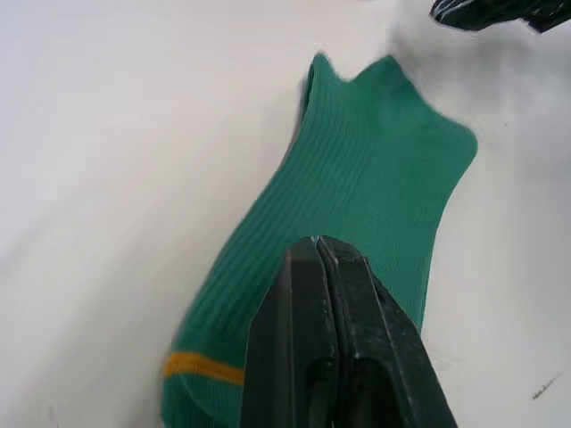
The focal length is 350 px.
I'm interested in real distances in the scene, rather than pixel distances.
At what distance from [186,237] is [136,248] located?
0.69 inches

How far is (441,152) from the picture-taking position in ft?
0.552

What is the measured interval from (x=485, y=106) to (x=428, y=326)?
0.151 m

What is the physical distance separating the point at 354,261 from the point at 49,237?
10.9 cm

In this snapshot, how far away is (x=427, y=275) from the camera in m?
0.130

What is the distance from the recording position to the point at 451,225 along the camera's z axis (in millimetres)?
147

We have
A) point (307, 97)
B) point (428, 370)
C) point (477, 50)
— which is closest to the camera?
point (428, 370)

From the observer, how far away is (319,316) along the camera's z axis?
61mm

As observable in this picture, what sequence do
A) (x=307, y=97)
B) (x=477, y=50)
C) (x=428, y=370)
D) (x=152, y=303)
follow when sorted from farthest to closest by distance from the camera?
(x=477, y=50)
(x=307, y=97)
(x=152, y=303)
(x=428, y=370)

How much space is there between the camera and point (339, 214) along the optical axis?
0.421 ft

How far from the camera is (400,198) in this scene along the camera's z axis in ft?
0.474

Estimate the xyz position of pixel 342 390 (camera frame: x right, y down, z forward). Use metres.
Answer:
(0.009, 0.029, 0.057)

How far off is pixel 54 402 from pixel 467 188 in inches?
6.84

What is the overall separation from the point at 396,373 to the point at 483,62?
0.248 metres

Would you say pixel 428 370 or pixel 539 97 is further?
pixel 539 97

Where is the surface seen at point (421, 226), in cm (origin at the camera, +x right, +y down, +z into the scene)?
(5.4, 0.5, 14.0)

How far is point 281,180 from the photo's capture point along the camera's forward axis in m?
0.130

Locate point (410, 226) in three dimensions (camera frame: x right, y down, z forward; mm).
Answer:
(49, 5, 138)

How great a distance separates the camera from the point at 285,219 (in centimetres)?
11.9

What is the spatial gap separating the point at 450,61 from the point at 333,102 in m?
0.121

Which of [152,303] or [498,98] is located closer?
[152,303]

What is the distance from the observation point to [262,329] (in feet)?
0.210

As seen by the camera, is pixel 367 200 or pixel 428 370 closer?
pixel 428 370
